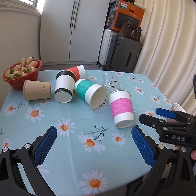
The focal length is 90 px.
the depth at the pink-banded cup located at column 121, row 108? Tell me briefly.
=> It's 236 mm away.
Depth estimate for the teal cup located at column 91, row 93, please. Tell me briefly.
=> The teal cup located at column 91, row 93 sits about 251 mm away.
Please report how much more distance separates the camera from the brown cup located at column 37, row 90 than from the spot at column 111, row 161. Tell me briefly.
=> About 59 mm.
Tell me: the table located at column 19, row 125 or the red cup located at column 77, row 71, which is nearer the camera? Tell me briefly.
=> The table, by the look of it.
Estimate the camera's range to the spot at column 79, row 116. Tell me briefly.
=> I'd estimate 257 mm.
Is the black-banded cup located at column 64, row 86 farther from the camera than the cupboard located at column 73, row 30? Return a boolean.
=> false
